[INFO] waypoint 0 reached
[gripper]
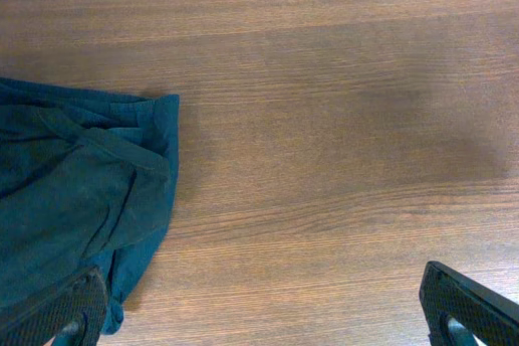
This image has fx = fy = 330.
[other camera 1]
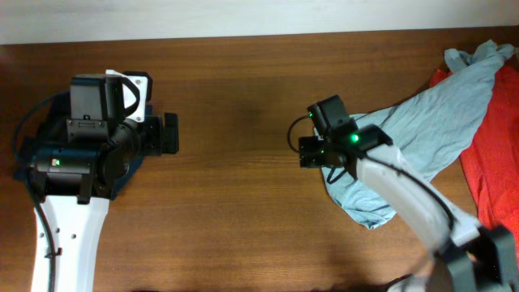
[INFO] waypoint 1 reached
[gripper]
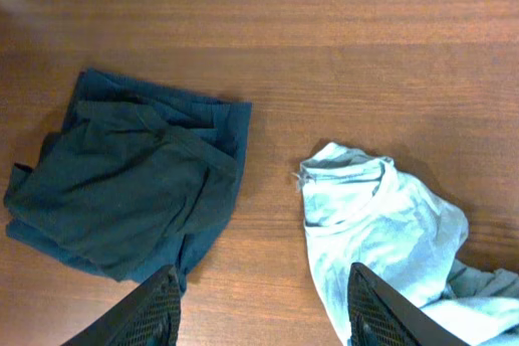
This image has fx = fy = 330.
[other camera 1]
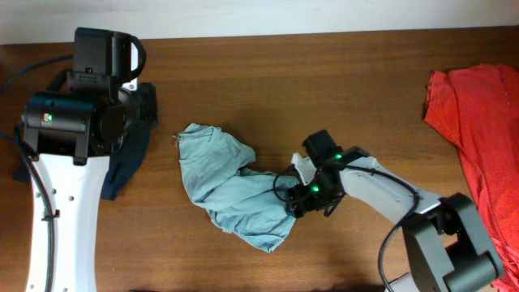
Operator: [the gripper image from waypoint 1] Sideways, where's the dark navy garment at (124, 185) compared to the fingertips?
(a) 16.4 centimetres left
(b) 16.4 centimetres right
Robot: a
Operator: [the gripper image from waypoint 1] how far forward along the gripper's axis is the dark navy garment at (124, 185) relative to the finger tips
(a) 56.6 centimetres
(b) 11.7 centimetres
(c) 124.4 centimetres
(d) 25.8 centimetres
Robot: d
